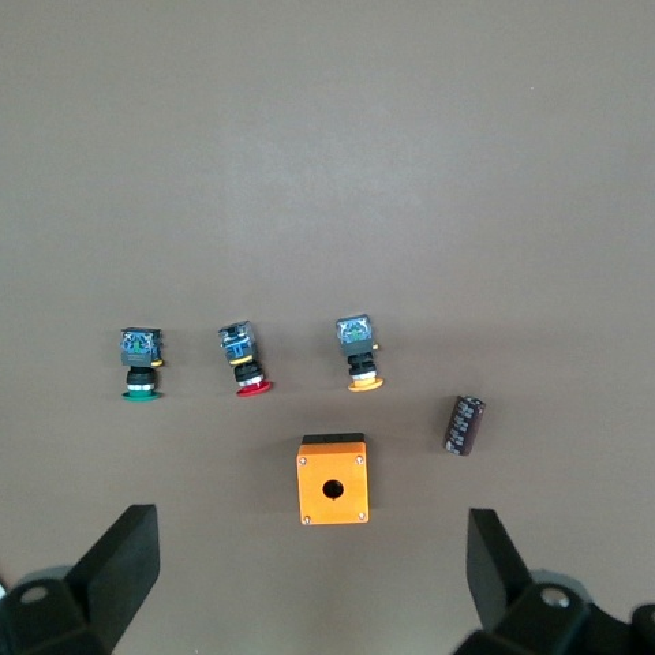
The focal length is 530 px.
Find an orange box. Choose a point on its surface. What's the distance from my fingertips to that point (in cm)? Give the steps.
Where the fingertips would meet: at (318, 521), depth ≈ 16.4 cm
Orange box: at (332, 460), depth ≈ 54.7 cm
Ahead = object depth − fingertip depth = 54.7 − 16.4 = 38.3 cm
Right of the fingertips ≈ -1.0 cm
Down from the fingertips ≈ 7.6 cm
Distance = √(ahead² + right² + down²) = √(38.3² + (-1.0)² + 7.6²) = 39.1 cm
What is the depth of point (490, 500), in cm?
61.6
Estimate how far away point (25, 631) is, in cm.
9.7
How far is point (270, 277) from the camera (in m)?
0.58
